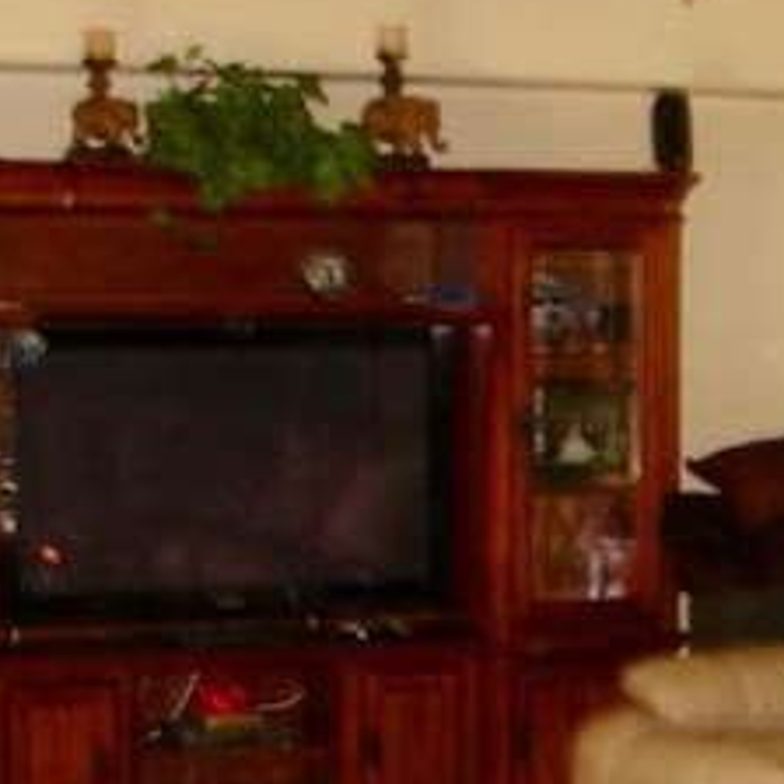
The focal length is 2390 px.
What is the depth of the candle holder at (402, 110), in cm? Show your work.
Endpoints: (379, 30), (436, 157)
Actual size ≈ 36.5 cm
Size in pixels = √((436 - 379)² + (157 - 30)²) = 139 px
Depth = focal length × actual size / size in pixels = 2390 × 36.5 / 139 = 627.6 cm
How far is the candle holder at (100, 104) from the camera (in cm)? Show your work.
Endpoints: (109, 30), (100, 158)
Actual size ≈ 32.2 cm
Size in pixels = √((109 - 100)² + (158 - 30)²) = 128 px
Depth = focal length × actual size / size in pixels = 2390 × 32.2 / 128 = 601.2 cm
